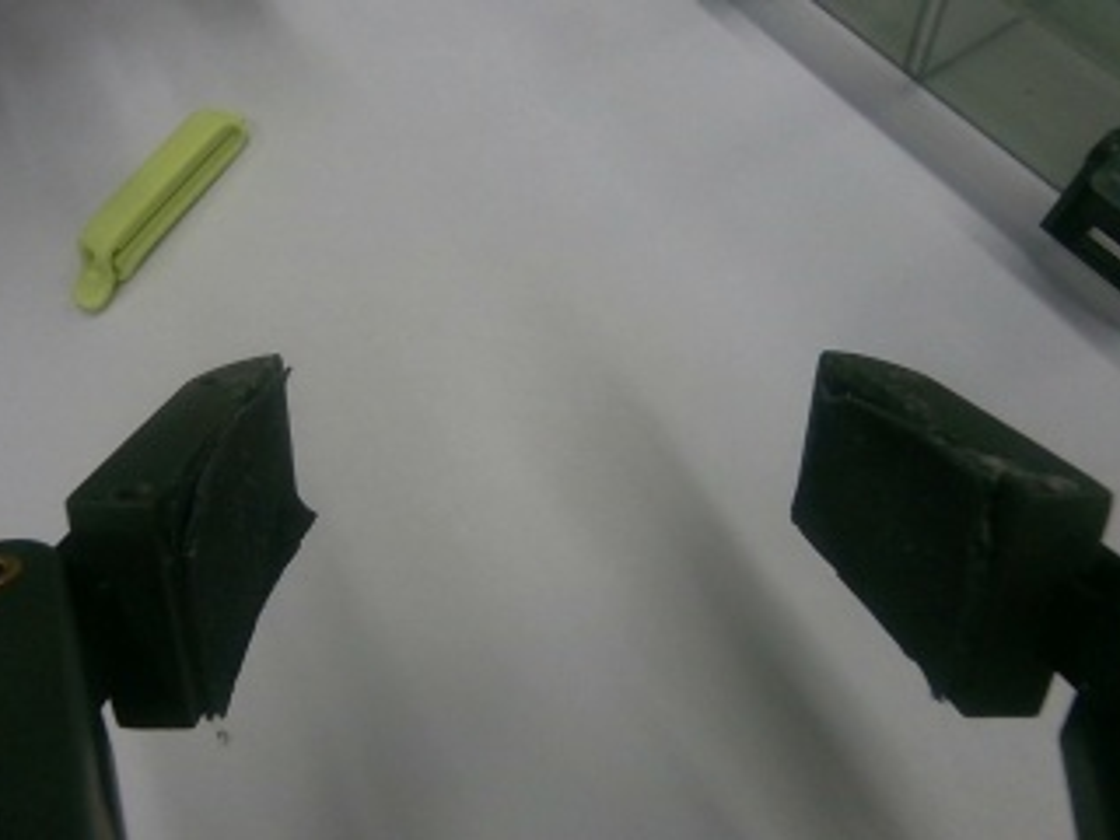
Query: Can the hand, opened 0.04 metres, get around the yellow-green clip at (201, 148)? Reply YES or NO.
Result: YES
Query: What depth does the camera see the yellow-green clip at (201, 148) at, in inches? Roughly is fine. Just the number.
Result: 8
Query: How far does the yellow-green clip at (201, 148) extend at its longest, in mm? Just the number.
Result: 64
